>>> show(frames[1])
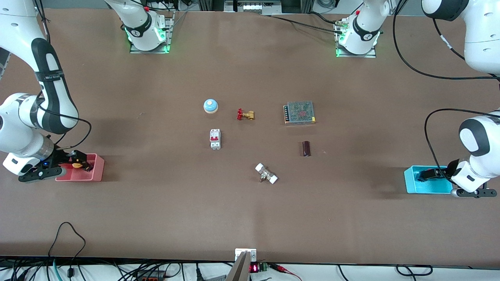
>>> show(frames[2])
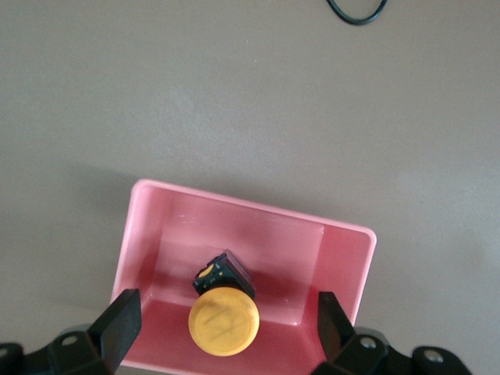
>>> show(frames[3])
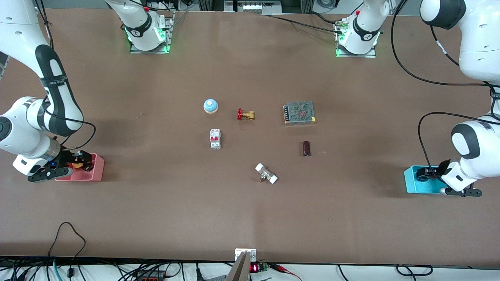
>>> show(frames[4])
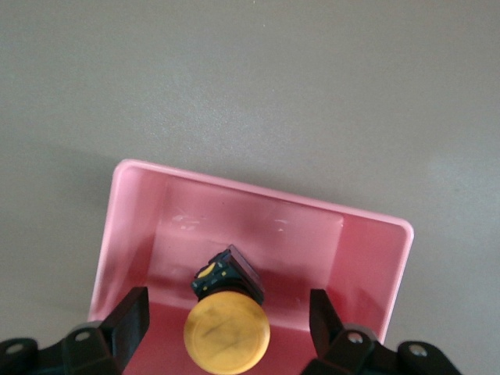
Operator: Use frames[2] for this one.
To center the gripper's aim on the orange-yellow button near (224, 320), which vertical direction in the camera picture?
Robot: down
